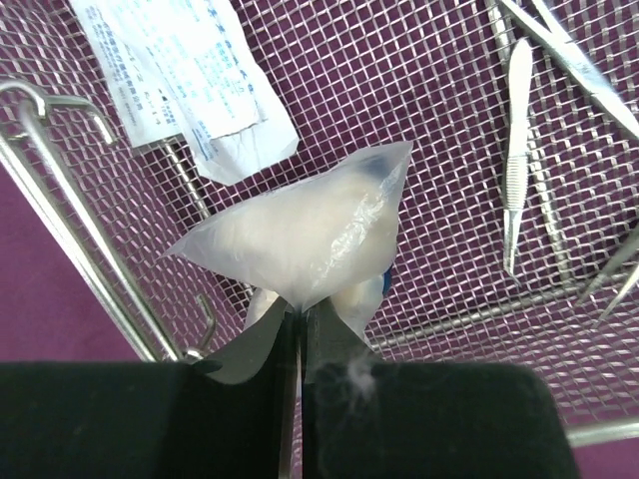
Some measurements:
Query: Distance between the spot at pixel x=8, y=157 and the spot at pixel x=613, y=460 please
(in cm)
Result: ~32.5 centimetres.
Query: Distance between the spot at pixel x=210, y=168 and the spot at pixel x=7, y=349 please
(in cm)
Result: ~21.2 centimetres.
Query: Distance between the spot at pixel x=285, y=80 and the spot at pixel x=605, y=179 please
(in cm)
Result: ~14.2 centimetres.
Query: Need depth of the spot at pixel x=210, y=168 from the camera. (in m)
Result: ~0.165 metres.
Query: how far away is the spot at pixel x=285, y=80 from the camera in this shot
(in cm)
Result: ~16.5 centimetres.
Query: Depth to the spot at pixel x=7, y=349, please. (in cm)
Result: ~25.7 centimetres.
